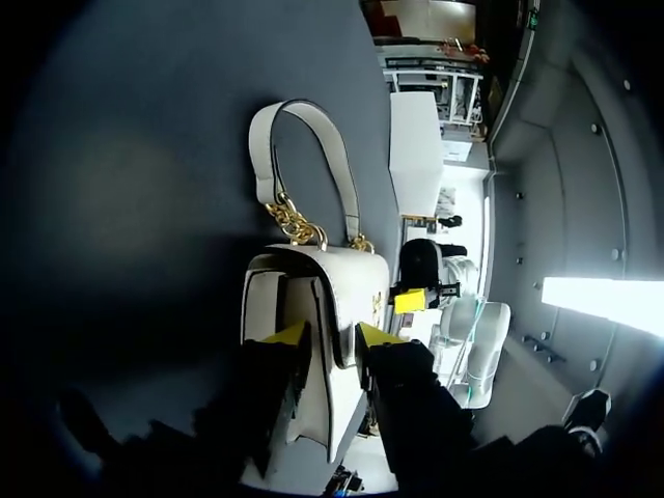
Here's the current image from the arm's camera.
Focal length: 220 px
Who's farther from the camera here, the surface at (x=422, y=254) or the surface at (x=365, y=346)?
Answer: surface at (x=422, y=254)
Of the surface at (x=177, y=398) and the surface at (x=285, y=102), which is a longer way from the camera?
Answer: surface at (x=285, y=102)
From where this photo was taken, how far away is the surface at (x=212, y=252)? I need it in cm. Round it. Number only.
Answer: 10
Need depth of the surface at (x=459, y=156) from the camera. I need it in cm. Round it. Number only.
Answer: 406
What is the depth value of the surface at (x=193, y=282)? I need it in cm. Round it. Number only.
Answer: 9
